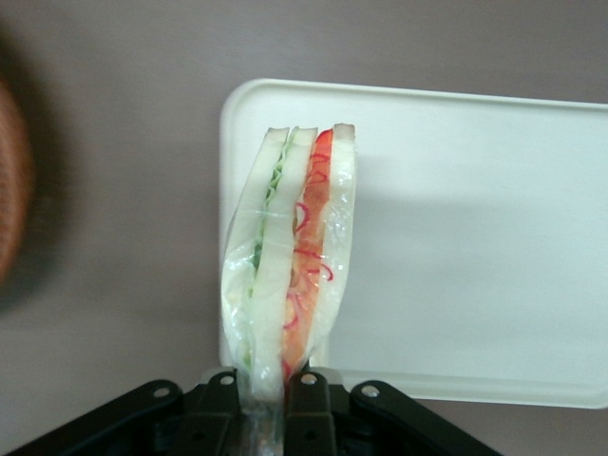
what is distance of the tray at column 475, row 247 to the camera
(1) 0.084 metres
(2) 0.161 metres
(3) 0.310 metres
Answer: 3
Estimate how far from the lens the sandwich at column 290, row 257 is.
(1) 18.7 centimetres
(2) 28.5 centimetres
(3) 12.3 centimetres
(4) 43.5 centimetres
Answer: 3
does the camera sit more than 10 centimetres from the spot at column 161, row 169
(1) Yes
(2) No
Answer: 1
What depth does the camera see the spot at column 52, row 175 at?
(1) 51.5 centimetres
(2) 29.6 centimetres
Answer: 2
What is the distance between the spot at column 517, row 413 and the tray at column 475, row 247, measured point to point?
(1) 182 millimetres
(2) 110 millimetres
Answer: 1
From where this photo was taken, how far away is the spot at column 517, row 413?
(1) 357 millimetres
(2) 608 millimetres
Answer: 1
